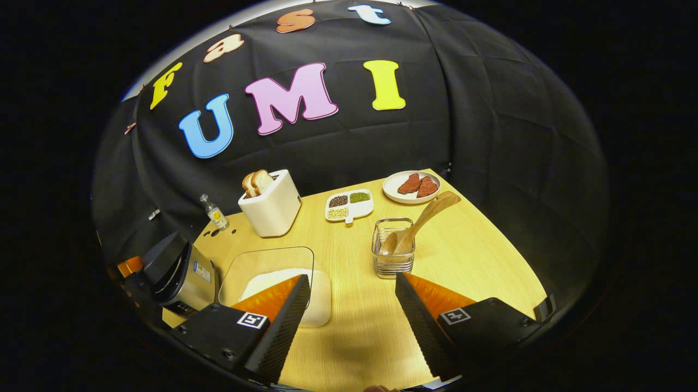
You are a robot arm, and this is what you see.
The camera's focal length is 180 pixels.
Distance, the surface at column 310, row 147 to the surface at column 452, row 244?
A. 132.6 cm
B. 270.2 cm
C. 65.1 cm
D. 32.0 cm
C
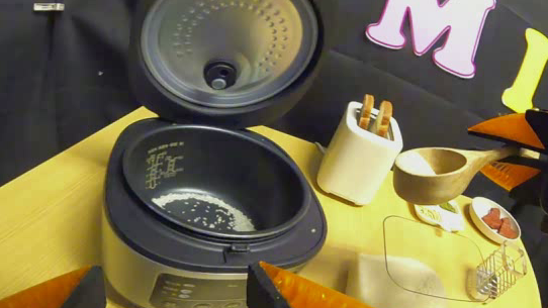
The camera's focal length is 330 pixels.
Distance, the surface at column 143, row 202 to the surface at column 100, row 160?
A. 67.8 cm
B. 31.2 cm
B
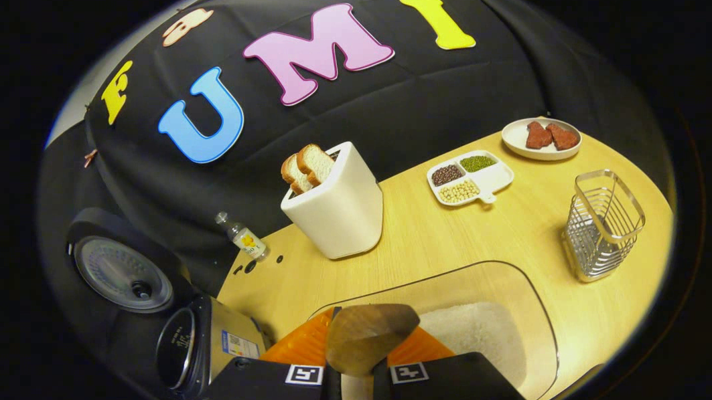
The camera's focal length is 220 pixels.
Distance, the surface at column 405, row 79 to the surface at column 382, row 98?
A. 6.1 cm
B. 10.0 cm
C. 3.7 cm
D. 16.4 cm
B
